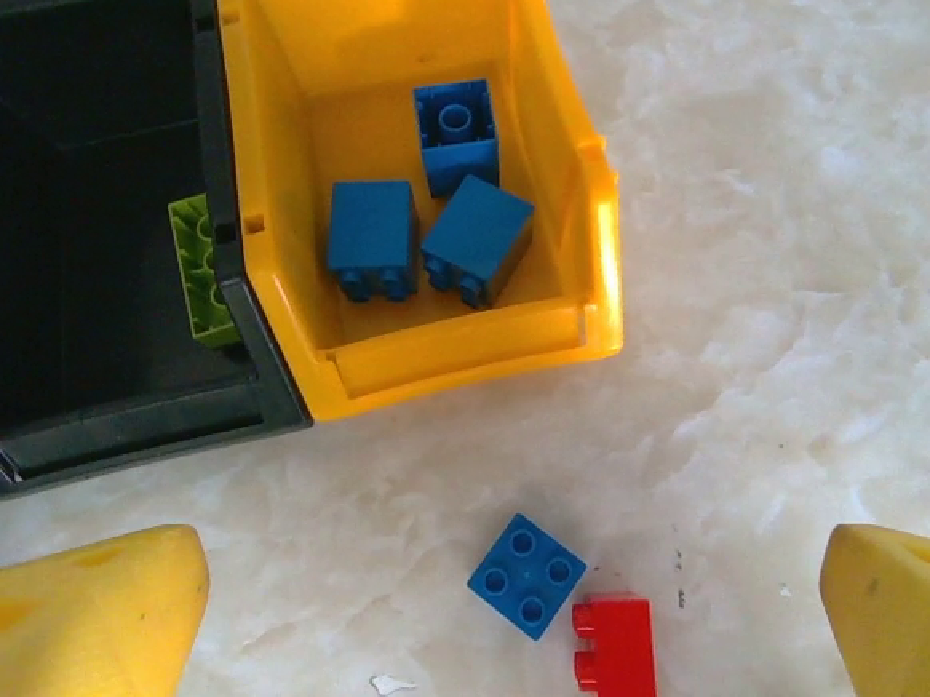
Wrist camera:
[request] If the end effector should aim straight at the yellow bin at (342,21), what in-plane move is needed?
A) 2.9 in left / 2.8 in down
B) 2.9 in right / 2.8 in up
C) 2.9 in right / 2.8 in down
D) 2.9 in left / 2.8 in up
[reply] D)
[request] Would the blue lego at (374,224) remain out ahead of the end effector after it moves 3.4 in forward?
A) No
B) Yes
[reply] B)
[request] If the end effector should aim straight at the small blue brick at (528,576), what in-plane move is needed?
A) 0.2 in right / 4.2 in up
B) 0.2 in right / 4.2 in down
[reply] B)
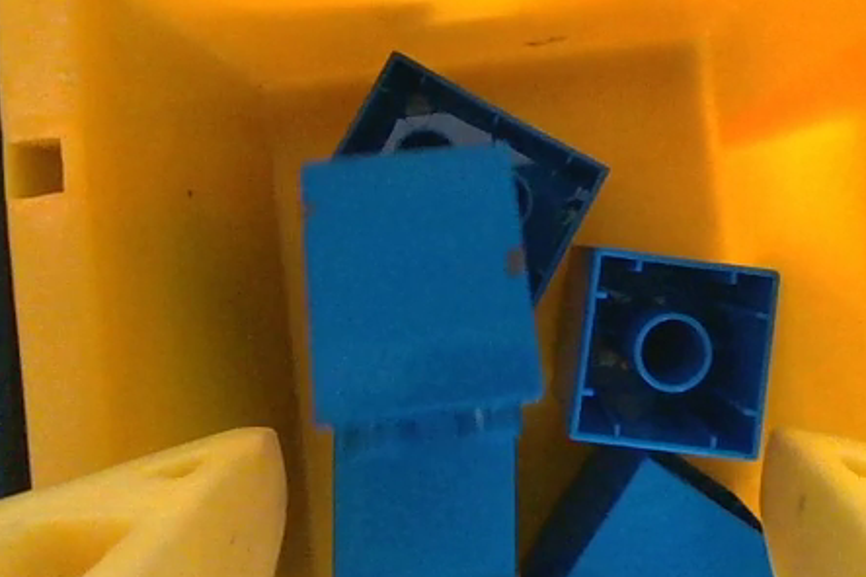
[request] If the end effector should aim straight at the yellow container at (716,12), what in-plane move is needed?
A) 1.5 in right / 1.4 in down
B) 1.5 in left / 1.4 in down
C) 1.5 in left / 1.4 in up
D) 1.5 in right / 1.4 in up
[reply] D)
[request] Would the yellow container remain out ahead of the end effector after it moves 2 in forward?
A) No
B) Yes
[reply] B)
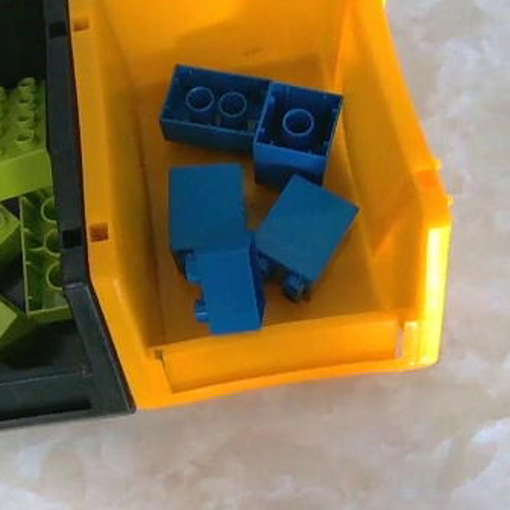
[request] If the end effector should aim straight at the yellow-orange bin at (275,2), what in-plane move is needed?
A) 1.0 in left / 2.6 in down
B) 1.0 in right / 2.6 in down
C) 1.0 in left / 2.6 in up
D) 1.0 in right / 2.6 in up
[reply] D)
[request] Would the yellow-orange bin remain out ahead of the end effector after it moves 4 in forward?
A) Yes
B) No
[reply] A)
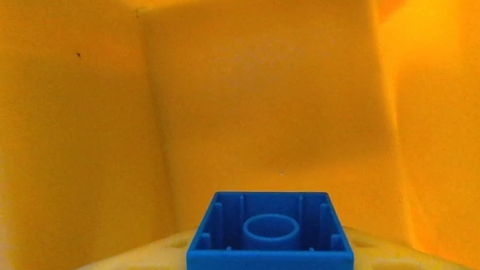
[request] If the end effector should aim straight at the yellow bin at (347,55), what in-plane move is needed?
A) 1.3 in right / 1.5 in up
B) 1.3 in right / 1.5 in down
C) 1.3 in left / 1.5 in up
D) 1.3 in left / 1.5 in down
[reply] A)
[request] Would the yellow bin remain out ahead of the end effector after it moves 2 in forward?
A) No
B) Yes
[reply] B)
